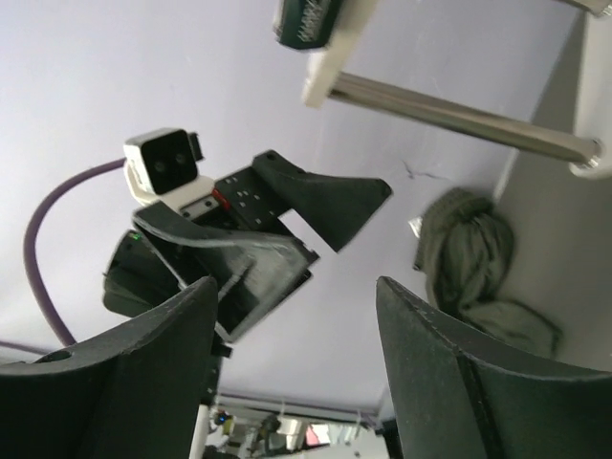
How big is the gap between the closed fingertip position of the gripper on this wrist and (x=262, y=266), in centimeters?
4.7

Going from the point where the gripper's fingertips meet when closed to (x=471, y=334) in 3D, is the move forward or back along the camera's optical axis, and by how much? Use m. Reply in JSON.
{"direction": "back", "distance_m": 0.059}

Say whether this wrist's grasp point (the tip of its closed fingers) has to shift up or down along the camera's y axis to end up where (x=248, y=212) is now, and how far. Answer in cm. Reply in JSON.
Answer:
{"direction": "up", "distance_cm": 3.5}

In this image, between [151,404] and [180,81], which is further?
[180,81]

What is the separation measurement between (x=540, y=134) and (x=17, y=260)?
0.80m

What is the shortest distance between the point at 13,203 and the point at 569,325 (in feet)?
2.68

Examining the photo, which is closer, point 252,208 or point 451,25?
point 252,208

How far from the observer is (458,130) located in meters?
0.34

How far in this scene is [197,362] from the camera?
0.12 meters

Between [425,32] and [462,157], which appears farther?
[462,157]

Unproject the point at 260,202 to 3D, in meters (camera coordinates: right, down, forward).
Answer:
(-0.034, -0.023, 0.283)

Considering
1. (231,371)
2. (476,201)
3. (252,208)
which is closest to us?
(252,208)

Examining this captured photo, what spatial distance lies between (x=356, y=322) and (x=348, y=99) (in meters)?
0.54

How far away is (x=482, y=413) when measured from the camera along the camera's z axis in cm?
6.2

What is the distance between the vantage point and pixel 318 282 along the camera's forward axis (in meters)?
0.72

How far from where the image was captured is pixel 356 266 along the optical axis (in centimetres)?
71.1

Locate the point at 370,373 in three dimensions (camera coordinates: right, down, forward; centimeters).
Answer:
(14.2, 30.8, 81.7)

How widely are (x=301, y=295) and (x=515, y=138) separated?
0.48 metres

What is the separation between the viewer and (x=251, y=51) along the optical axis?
1.808 ft

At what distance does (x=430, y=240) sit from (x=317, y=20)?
0.47 meters

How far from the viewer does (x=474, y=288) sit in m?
0.54

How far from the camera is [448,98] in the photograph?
0.60 meters

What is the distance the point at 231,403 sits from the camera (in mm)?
781

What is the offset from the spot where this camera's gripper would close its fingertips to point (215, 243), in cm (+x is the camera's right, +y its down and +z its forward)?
(-4.5, -1.4, 5.5)

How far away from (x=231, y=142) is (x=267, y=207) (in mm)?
354

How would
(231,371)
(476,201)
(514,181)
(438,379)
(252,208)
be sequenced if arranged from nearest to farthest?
1. (438,379)
2. (252,208)
3. (514,181)
4. (476,201)
5. (231,371)

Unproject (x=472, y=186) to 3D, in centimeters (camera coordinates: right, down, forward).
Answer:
(29.4, -8.1, 65.6)
